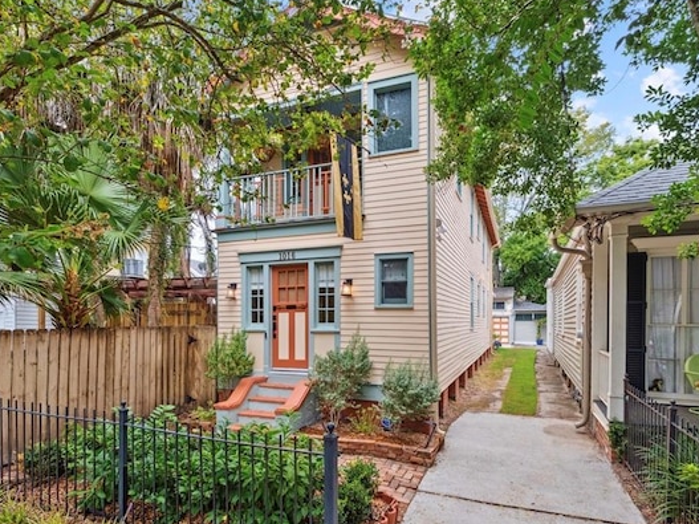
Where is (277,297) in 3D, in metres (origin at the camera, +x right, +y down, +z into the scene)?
(-1.49, 0.75, 8.83)

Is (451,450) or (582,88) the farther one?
(451,450)

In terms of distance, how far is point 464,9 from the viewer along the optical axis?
385 cm

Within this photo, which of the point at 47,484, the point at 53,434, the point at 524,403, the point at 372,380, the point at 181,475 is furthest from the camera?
the point at 524,403

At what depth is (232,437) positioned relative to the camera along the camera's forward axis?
4.04 meters

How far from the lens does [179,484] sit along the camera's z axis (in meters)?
3.71

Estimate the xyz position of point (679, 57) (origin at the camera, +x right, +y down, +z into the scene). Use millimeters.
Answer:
(2861, -1769, 3673)

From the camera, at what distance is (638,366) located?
20.4 ft

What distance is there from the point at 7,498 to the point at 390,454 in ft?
14.4

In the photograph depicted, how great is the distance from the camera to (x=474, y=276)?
13917 millimetres

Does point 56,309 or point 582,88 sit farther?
point 56,309

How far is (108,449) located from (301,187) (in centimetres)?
596

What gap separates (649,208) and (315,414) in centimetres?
607

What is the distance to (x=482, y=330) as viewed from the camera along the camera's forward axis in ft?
53.6

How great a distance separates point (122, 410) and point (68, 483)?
4.31 ft

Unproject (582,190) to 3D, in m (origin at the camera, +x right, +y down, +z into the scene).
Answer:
(3.32, -1.02, 6.02)

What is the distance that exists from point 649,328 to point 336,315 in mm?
5063

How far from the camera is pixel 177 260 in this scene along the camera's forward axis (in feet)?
37.7

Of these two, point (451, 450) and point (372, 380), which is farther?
point (372, 380)

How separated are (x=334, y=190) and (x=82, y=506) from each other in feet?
17.3

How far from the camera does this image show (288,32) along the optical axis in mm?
3843

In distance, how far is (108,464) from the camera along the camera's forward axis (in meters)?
4.06

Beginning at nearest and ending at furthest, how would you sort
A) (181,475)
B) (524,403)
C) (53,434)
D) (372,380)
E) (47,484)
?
(181,475) < (47,484) < (53,434) < (372,380) < (524,403)
